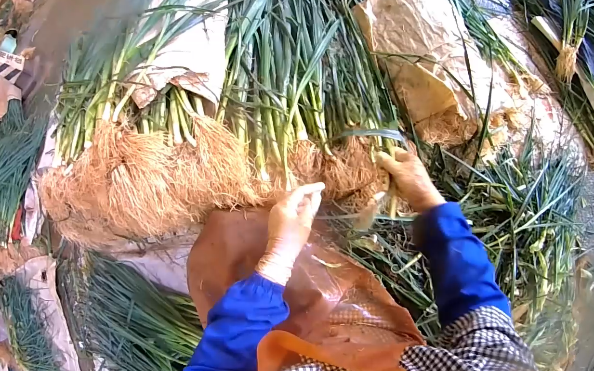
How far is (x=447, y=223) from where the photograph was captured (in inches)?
16.57

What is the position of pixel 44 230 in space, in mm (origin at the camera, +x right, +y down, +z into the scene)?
(-1404, 235, 1185)

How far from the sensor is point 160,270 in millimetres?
890

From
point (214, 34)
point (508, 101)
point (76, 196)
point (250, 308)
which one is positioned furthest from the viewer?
point (508, 101)

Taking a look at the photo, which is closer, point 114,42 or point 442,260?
point 442,260

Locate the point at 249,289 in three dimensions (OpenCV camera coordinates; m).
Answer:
(-0.069, 0.153, 0.415)

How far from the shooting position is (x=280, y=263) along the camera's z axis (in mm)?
434

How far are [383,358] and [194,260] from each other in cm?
48.2

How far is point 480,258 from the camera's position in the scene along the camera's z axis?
0.392m

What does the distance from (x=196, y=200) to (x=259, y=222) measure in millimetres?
123

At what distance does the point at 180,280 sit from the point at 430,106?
2.955 ft

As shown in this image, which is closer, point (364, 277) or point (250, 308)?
point (250, 308)

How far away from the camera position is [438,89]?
59.0 cm

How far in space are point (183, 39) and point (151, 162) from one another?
9.68 inches

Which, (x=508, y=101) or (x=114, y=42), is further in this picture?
(x=508, y=101)

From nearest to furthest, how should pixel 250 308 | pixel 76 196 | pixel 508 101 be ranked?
pixel 250 308 < pixel 76 196 < pixel 508 101

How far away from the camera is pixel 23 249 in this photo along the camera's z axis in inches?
43.17

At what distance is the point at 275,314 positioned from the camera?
0.415 m

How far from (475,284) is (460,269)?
1.37 inches

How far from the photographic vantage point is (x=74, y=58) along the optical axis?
0.484 metres

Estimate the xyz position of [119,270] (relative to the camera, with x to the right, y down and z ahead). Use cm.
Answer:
(-64.9, 30.8, 90.9)

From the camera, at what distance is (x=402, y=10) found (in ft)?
2.126

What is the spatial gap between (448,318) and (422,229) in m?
0.159
